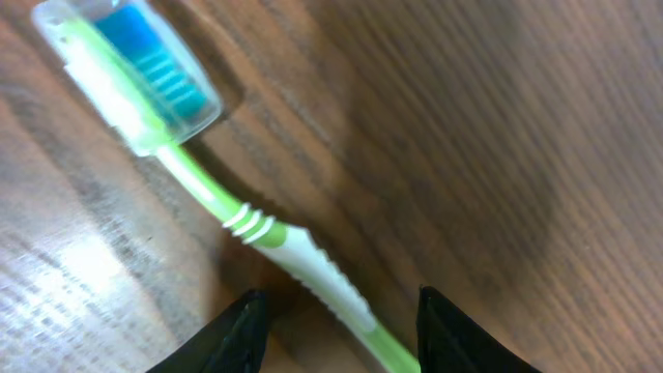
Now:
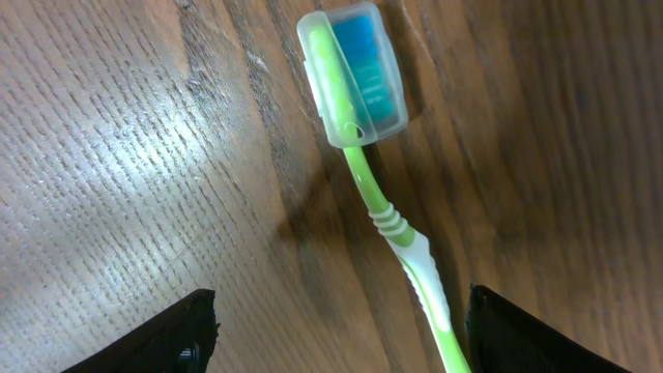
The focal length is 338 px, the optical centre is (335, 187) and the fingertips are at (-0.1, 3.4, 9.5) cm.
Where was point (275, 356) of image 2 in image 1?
out of view
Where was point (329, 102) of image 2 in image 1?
[114, 102]
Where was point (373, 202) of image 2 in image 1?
[222, 206]
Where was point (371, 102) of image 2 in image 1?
[168, 92]
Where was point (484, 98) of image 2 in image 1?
[303, 63]
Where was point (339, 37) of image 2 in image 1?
[103, 31]
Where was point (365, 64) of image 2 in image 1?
[146, 53]
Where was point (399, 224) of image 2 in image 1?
[261, 222]
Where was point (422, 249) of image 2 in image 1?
[301, 242]
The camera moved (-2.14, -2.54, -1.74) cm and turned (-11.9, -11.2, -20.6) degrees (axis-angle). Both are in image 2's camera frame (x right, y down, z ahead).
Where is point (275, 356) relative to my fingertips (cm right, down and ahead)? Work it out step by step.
In image 1: out of view, so can't triangulate
Depth by eye ~ 13.6 cm
Right of the camera = (x - centre x) * depth / focal length = (275 - 335) * 13.6 / 338 = -2.4 cm
Down from the camera = (y - centre y) * depth / focal length = (356 - 187) * 13.6 / 338 = 6.8 cm
From the fingertips = (right, down, depth) - fingertips = (-2.4, 6.8, 13.6) - (-0.1, 3.4, 9.5) = (-2.3, 3.4, 4.1) cm
Between the fingers? no
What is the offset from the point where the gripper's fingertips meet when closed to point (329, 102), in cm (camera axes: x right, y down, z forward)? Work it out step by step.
In image 1: (114, 102)
Lens distortion: small
Without the rotation = (114, 102) rotated by (11.9, 11.2, 20.6) degrees = (236, -28)
Parallax in y = -28 - 102 = -130 px
Pixels from centre = -28 - 187 = -215 px
Depth = (focal length * move down - pixels from centre * move ahead) / parallax = (338 * (-2.54) - (-215) * (-1.74)) / (-130) = (-858.52 - 374.1) / (-130) = -1232.62 / (-130) = 9.5 cm
Right of the camera = (x - centre x) * depth / focal length = (329 - 335) * 9.5 / 338 = -0.2 cm
Down from the camera = (y - centre y) * depth / focal length = (102 - 187) * 9.5 / 338 = -2.4 cm
From the fingertips = (right, down, depth) - fingertips = (-0.2, -2.4, 9.5) - (-0.1, 3.4, 9.5) = (-0.1, -5.8, 0.0) cm
Between the fingers? no
